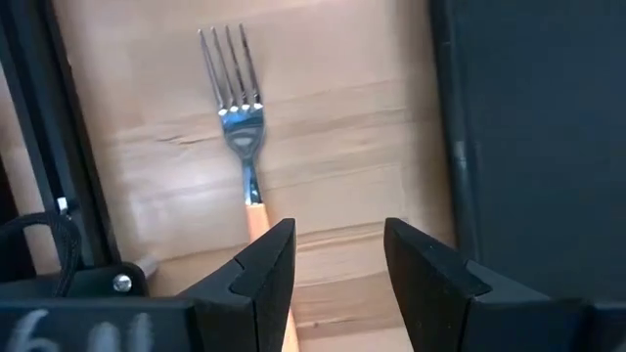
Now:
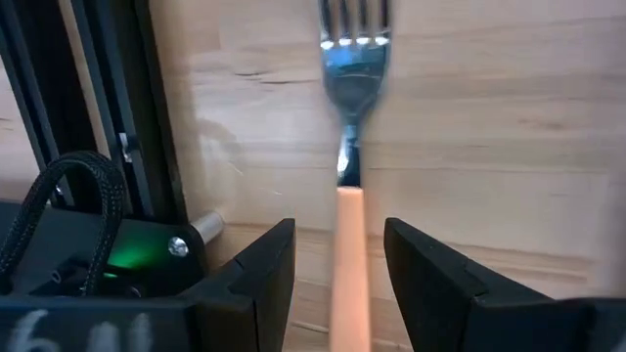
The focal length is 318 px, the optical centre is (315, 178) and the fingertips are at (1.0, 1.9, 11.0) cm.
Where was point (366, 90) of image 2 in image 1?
[253, 138]
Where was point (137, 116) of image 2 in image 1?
[76, 182]
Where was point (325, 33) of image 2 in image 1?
[221, 104]
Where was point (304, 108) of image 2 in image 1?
[213, 156]
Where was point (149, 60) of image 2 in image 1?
[82, 138]
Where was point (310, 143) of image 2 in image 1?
[220, 181]
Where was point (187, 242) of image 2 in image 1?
[130, 277]
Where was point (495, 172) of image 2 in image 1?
[340, 176]
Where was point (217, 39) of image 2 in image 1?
[140, 117]
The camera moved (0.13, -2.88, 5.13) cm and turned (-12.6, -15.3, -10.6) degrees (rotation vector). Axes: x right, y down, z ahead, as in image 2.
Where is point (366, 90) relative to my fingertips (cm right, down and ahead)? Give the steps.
Match in image 1: (253, 138)
Lens distortion: small
Without the rotation = (253, 138) rotated by (12.6, 15.3, 10.6) degrees = (353, 61)
Shift in y = 61 - 90 = -29 px
Pixels from centre = 61 - 178 = -117 px
Depth = (focal length × move down - pixels from centre × move ahead) / shift = (318 × (-2.88) - (-117) × 5.13) / (-29) = (-915.84 - (-600.21)) / (-29) = -315.63 / (-29) = 10.9 cm
Right of the camera = (x - centre x) × depth / focal length = (366 - 315) × 10.9 / 318 = 1.7 cm
Down from the camera = (y - centre y) × depth / focal length = (90 - 178) × 10.9 / 318 = -3.0 cm
Offset = (right, down, depth) - fingertips = (1.7, -3.0, 10.9) - (1.0, 1.9, 11.0) = (0.7, -4.9, -0.1) cm
Between the fingers? no
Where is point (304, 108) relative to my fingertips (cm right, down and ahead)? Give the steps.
Match in image 1: (213, 156)
Lens distortion: small
Without the rotation = (213, 156) rotated by (12.6, 15.3, 10.6) degrees = (311, 75)
Shift in y = 75 - 108 = -33 px
Pixels from centre = 75 - 178 = -103 px
Depth = (focal length × move down - pixels from centre × move ahead) / shift = (318 × (-2.88) - (-103) × 5.13) / (-33) = (-915.84 - (-528.39)) / (-33) = -387.45 / (-33) = 11.7 cm
Right of the camera = (x - centre x) × depth / focal length = (304 - 315) × 11.7 / 318 = -0.4 cm
Down from the camera = (y - centre y) × depth / focal length = (108 - 178) × 11.7 / 318 = -2.6 cm
Offset = (right, down, depth) - fingertips = (-0.4, -2.6, 11.7) - (1.0, 1.9, 11.0) = (-1.4, -4.5, 0.7) cm
Between the fingers? no
